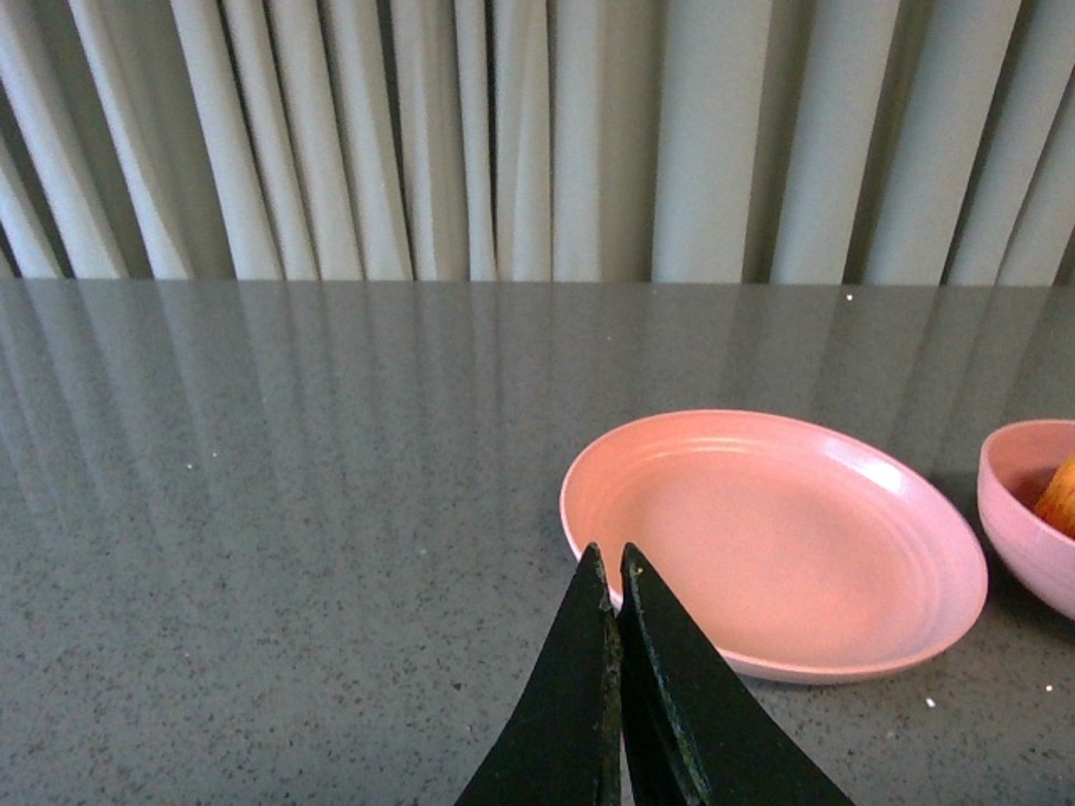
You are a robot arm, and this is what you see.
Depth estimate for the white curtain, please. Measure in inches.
26.5 in
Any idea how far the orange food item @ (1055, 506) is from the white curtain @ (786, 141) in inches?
18.9 in
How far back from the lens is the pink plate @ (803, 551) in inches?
13.4 in
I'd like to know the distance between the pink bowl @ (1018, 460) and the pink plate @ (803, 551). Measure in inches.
4.9 in
